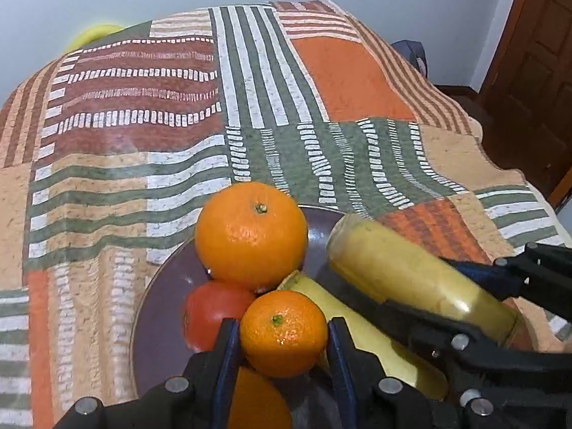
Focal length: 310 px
(1) What is the distance between the camera and the plate at (164, 325), in millimeters?
Solution: ~168 millimetres.
(2) What is the distance between the camera and the orange at (283, 331), in millimeters?
Solution: ~102 millimetres.
(3) From this photo, how wide is the orange at (283, 331), in millimeters?
Solution: ~31 millimetres.
